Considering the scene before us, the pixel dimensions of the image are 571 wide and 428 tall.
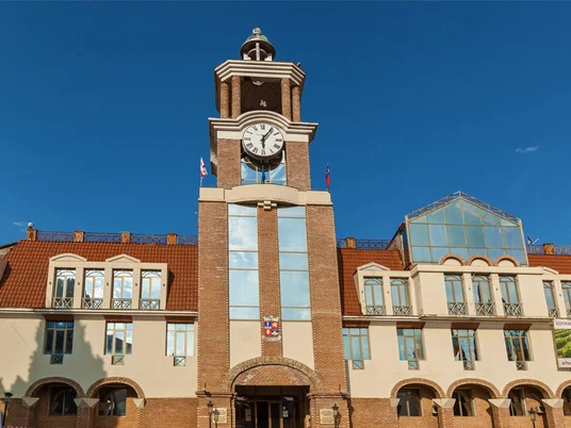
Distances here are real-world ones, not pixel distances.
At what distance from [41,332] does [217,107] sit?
15985 millimetres

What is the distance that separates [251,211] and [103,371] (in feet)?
34.0

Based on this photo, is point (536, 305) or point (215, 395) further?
point (536, 305)

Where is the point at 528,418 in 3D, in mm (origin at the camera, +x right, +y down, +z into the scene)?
(12505, 10534, 31663)

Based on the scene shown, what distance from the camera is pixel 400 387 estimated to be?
30479 mm

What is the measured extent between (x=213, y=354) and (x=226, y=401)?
2183 millimetres

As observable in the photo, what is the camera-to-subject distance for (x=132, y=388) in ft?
94.9

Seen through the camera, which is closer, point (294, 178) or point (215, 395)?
point (215, 395)

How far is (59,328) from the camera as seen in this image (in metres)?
29.4

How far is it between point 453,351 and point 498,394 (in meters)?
2.92

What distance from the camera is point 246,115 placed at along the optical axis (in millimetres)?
32246

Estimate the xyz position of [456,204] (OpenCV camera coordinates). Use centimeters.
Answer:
(946, -50, 3411)

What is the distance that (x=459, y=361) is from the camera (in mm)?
31344

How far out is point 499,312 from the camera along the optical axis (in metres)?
31.9

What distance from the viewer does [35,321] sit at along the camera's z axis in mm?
29230

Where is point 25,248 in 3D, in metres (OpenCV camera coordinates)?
(-13.72, 1.82, 32.41)

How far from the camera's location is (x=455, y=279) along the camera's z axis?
1285 inches

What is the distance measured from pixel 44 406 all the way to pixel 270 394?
10.6 meters

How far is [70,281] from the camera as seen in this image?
3031cm

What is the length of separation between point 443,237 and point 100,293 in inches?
715
